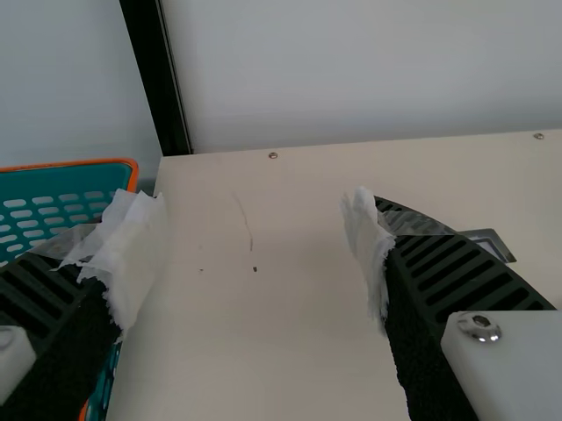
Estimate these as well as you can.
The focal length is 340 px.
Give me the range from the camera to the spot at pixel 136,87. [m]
0.498

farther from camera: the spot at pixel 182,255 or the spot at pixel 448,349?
spot at pixel 182,255

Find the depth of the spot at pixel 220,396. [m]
0.291

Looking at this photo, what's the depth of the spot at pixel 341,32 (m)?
0.476

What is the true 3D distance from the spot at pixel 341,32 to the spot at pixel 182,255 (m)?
0.368

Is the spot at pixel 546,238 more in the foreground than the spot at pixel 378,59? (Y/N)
Y.

